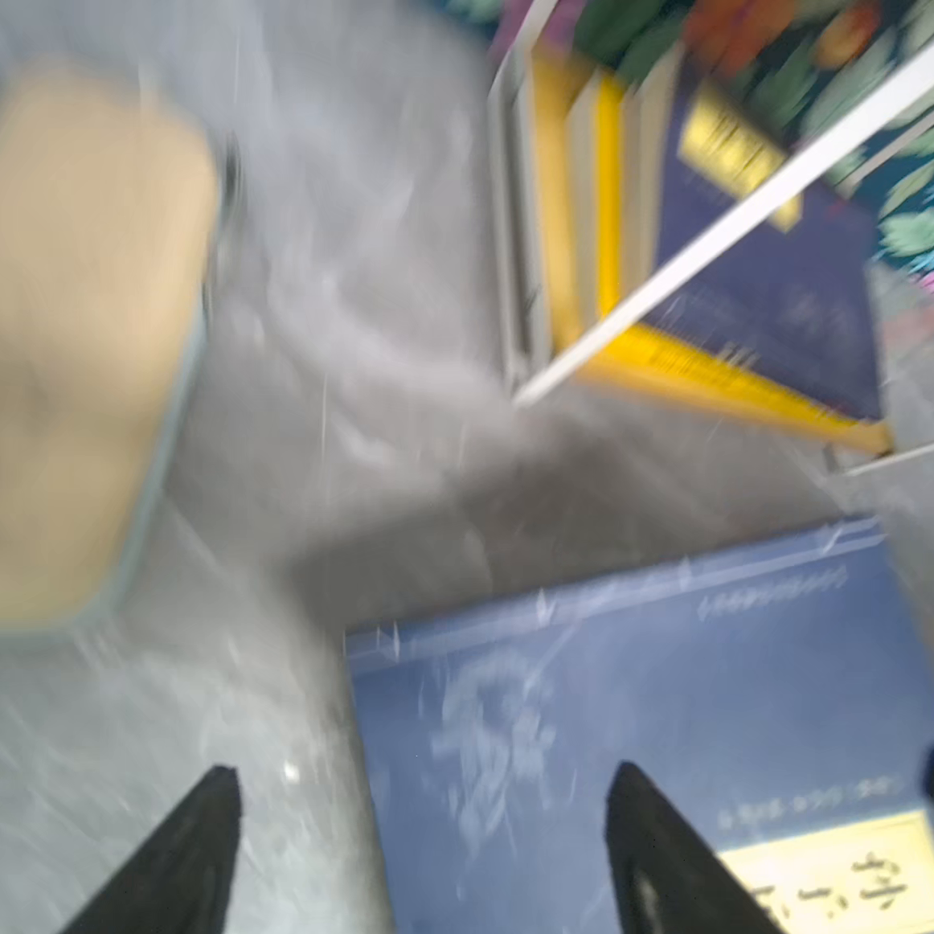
the on-screen vertical direction for getting the navy book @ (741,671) to the pale yellow label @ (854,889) is down
In the image, the sideways direction toward the pale yellow label for the gripper is right.
To avoid the navy book, the gripper should sidestep left.
